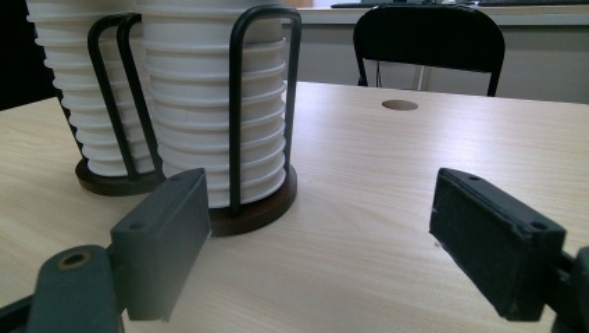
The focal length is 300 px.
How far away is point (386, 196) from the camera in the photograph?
233 millimetres

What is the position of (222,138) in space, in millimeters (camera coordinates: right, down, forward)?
(-41, -16, 175)

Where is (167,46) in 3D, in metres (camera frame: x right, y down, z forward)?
(-0.064, -0.061, 0.153)

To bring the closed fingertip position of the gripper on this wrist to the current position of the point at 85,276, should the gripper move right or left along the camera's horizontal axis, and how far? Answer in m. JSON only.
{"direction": "left", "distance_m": 0.047}

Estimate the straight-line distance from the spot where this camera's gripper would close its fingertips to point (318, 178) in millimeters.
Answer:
146

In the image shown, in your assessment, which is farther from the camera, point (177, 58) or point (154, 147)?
point (154, 147)

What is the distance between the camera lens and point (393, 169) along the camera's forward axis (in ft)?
0.879

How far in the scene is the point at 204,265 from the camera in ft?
0.578

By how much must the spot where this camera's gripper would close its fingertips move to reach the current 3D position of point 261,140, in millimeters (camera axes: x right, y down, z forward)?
(-29, -22, 72)

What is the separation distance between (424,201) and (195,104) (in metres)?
0.174

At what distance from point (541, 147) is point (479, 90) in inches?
49.82

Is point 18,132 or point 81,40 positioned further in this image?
point 18,132

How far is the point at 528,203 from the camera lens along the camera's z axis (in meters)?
0.221

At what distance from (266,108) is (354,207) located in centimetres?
9.8

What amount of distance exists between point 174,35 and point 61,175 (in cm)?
20.6

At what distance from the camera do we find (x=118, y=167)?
0.786 feet

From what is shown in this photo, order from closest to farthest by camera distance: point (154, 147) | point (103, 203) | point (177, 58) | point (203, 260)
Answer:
point (177, 58)
point (203, 260)
point (154, 147)
point (103, 203)

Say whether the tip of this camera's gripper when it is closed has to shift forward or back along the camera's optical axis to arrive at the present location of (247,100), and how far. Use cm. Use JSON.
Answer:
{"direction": "forward", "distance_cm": 5.6}

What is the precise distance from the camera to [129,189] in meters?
0.239

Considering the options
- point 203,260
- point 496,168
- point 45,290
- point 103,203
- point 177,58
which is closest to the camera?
point 45,290

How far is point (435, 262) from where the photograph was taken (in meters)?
0.174

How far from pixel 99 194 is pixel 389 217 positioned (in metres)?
0.227

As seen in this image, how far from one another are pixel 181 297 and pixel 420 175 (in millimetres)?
204

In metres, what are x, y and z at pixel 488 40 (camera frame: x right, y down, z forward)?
(0.493, -0.319, 0.762)

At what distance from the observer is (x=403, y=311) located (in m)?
0.148

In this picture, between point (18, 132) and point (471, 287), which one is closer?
point (471, 287)

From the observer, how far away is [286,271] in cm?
17.1
